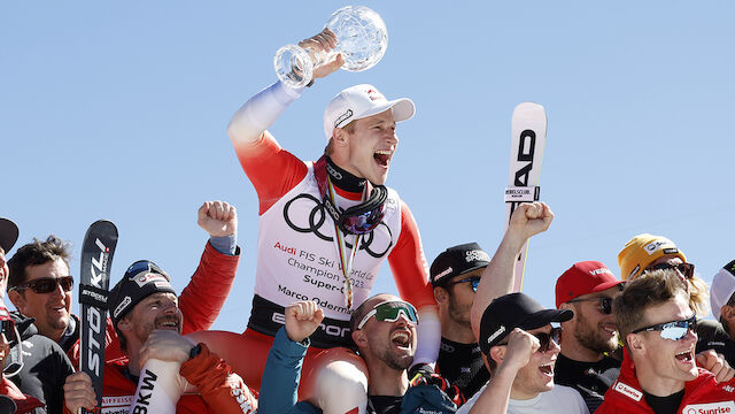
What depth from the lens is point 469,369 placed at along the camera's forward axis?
795 centimetres

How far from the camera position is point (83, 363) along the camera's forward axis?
671 centimetres

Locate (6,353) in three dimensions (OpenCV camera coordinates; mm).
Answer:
(-2335, 947, 6402)

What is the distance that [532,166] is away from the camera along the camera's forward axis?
8.37 meters

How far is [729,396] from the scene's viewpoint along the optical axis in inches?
253

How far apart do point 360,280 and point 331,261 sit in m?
0.33

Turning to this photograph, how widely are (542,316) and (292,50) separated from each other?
8.19 feet

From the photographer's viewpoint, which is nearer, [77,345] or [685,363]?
[685,363]

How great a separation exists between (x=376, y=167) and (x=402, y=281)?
3.36 ft

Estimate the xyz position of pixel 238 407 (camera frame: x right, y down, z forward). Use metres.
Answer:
(-0.87, 1.36, 6.70)

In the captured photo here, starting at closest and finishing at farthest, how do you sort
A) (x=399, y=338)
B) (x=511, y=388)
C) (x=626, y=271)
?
(x=511, y=388), (x=399, y=338), (x=626, y=271)

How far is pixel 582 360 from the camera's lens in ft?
25.0

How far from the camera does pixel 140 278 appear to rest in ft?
25.2

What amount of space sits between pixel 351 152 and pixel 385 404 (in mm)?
1923

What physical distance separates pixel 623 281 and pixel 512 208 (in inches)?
44.0

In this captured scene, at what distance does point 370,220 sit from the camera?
7453mm

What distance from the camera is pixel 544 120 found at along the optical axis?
8.56 m

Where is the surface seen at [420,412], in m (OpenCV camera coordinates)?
(0.36, 1.38, 6.66)

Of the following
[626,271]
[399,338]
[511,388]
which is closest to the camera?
[511,388]

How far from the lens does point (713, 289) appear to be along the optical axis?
28.1ft

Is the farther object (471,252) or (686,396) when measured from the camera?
(471,252)

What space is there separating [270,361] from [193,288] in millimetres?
1954

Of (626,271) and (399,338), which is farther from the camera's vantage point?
(626,271)
